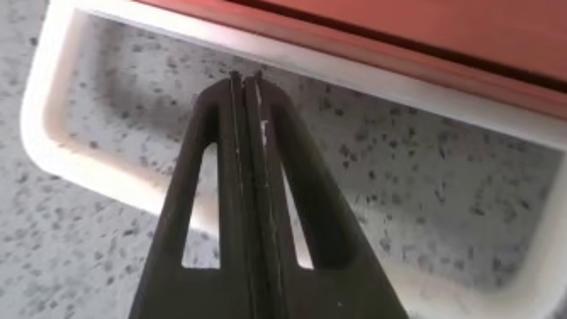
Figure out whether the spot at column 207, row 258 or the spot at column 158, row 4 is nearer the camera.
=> spot at column 158, row 4
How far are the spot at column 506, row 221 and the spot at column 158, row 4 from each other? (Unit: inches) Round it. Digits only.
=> 5
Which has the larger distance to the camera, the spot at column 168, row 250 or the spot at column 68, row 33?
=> spot at column 68, row 33
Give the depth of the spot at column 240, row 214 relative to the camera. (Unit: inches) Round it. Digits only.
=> 3
